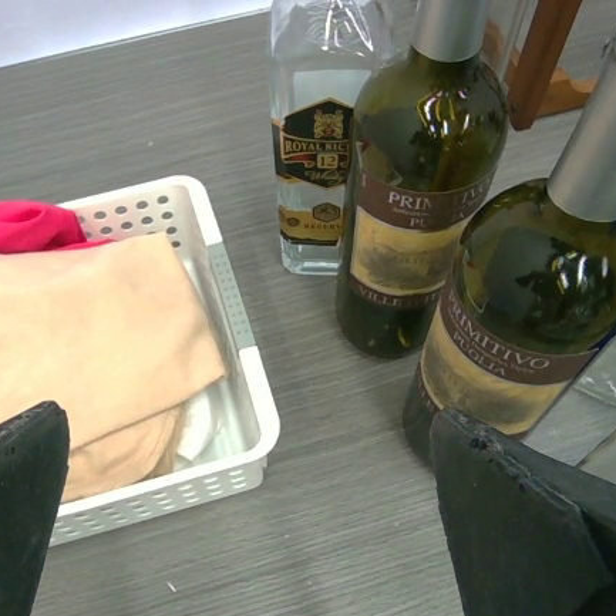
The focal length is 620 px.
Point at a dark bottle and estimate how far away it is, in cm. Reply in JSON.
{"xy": [431, 110], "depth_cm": 26.0}
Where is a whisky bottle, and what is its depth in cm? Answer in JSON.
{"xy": [330, 34], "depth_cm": 30.4}
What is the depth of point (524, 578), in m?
0.096
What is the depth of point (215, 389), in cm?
39.5
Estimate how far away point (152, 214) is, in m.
0.434
